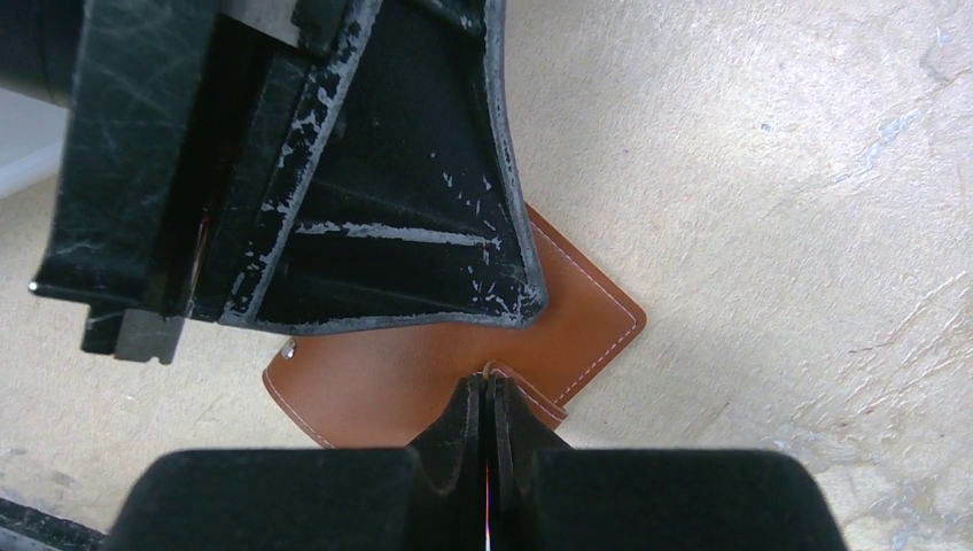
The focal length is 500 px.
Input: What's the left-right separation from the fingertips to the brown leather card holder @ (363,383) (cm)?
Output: Roughly 4.5 cm left.
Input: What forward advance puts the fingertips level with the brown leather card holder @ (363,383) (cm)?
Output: About 1.1 cm, forward only.
